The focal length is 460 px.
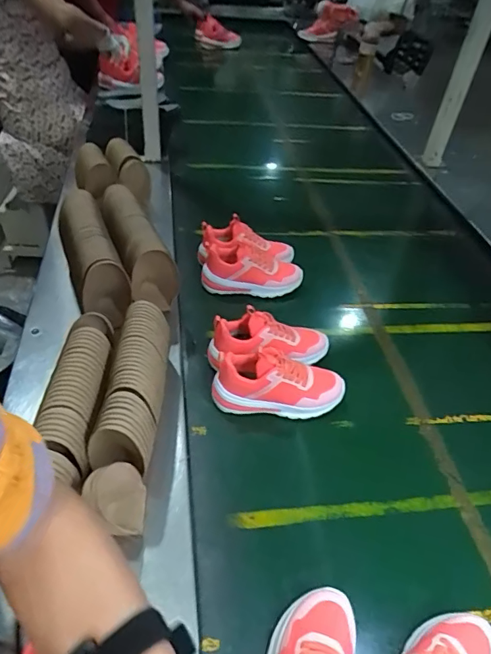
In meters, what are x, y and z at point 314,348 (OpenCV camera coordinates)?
(0.120, 0.037, 0.789)

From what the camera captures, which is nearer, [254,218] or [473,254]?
[473,254]

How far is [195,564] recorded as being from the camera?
22.34 inches

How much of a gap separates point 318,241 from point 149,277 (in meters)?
0.450

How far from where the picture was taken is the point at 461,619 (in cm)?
51.0

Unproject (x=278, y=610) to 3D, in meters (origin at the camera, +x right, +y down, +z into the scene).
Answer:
(0.039, 0.338, 0.543)

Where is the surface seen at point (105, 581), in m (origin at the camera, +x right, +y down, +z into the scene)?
(-0.085, 0.155, 0.277)

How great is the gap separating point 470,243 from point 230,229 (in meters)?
0.573

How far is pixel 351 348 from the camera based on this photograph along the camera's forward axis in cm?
84.7

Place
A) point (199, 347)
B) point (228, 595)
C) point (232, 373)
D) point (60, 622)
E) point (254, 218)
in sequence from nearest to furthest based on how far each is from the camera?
1. point (60, 622)
2. point (228, 595)
3. point (232, 373)
4. point (199, 347)
5. point (254, 218)

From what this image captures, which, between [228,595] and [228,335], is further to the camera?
[228,335]

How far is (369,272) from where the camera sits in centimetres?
112.2

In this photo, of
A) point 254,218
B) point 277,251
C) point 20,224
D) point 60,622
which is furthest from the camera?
point 20,224

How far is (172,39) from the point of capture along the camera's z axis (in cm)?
227.3

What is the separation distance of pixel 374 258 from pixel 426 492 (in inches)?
23.71

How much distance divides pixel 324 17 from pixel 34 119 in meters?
1.718

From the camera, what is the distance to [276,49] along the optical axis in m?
2.533

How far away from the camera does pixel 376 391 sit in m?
0.764

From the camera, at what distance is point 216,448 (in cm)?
68.3

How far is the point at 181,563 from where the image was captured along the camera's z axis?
564mm

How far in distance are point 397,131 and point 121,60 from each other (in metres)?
1.049

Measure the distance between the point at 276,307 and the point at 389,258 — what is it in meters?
0.341

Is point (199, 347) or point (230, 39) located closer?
point (199, 347)
